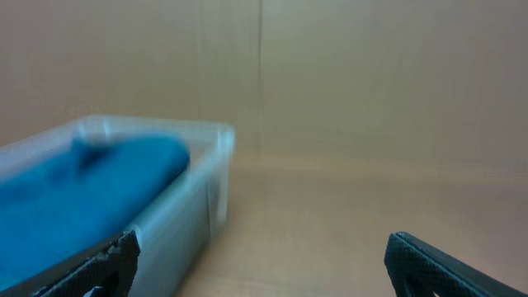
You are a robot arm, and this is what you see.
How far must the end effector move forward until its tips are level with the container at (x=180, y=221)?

Something like 0.160 m.

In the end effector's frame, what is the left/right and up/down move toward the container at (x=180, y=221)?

Move 0.090 m left and 0.124 m down.

